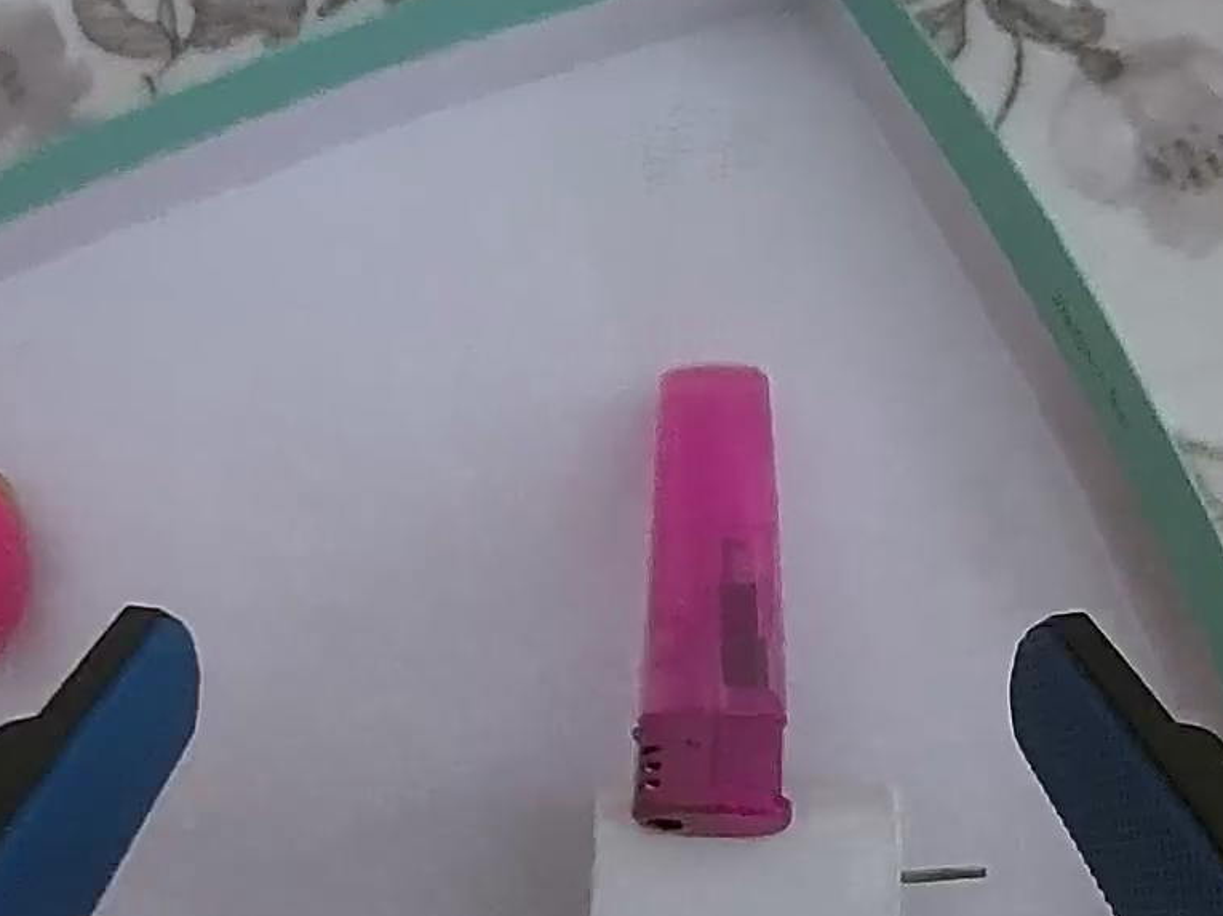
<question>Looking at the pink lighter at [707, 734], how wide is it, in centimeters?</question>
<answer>Close to 1.9cm.</answer>
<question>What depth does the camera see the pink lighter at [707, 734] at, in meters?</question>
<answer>0.122m, roughly.</answer>
